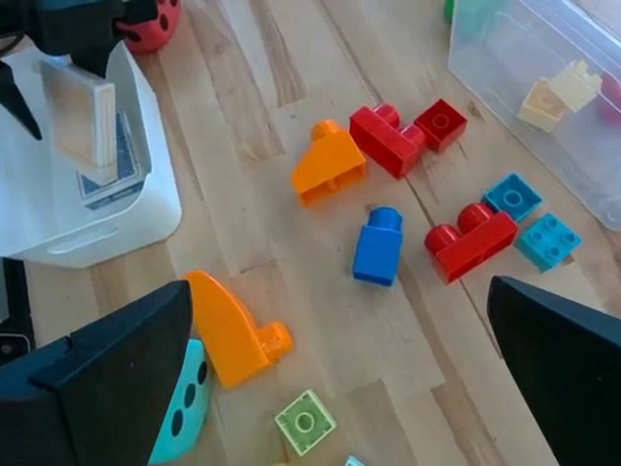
> If the items were listed from top to bottom as they appear in the image, would the blue block at (547,241) come after the curved orange block at (245,347)? Format: JSON
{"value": "no"}
> From the camera's view, is it false that the curved orange block at (245,347) is to the left of the gripper? Format: JSON
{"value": "no"}
> With the camera looking straight north, which compass direction, east or west, leads from the small green square tile at (305,421) toward the blue block at (547,241)? Format: JSON
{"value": "east"}
> If you read the image row by row starting at the bottom edge, which of the blue block at (547,241) or the curved orange block at (245,347) comes up first? Format: JSON
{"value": "the curved orange block"}
> If I exchange the positions of the blue block at (547,241) and the curved orange block at (245,347), which way does the blue block at (547,241) travel in this photo, right or left? Format: JSON
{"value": "left"}
> Imagine wiping the image blank with a sideways stroke beginning at the left border. Does the red stud block at (463,250) vanish ahead of the centre point? Format: JSON
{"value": "no"}
